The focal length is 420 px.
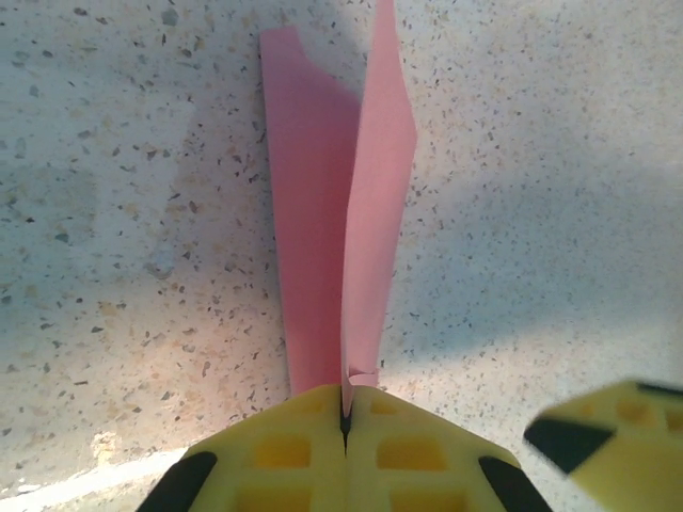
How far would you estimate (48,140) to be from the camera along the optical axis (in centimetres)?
10.5

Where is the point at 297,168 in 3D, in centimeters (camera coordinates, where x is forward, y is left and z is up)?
(14.4, 1.5, 3.0)

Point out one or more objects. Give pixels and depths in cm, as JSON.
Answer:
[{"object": "pink-red folded paper plane", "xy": [321, 213], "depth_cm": 15.0}]

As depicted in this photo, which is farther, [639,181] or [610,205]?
[639,181]

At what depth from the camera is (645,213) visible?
0.34m

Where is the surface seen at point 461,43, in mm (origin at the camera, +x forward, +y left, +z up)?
(190, -55, 98)

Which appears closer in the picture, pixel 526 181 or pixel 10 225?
pixel 10 225

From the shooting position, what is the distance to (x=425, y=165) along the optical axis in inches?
7.24

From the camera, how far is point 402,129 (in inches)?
6.33

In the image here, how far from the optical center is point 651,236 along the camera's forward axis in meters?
0.35

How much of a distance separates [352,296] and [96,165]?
9.0 cm

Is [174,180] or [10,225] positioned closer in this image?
[10,225]

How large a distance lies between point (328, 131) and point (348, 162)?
0.01 metres

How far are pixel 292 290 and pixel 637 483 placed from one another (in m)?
0.13

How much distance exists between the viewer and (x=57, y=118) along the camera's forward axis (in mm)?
105

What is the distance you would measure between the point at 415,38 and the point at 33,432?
0.19m

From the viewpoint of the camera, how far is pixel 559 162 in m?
0.25

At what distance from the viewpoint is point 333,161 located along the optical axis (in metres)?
0.15
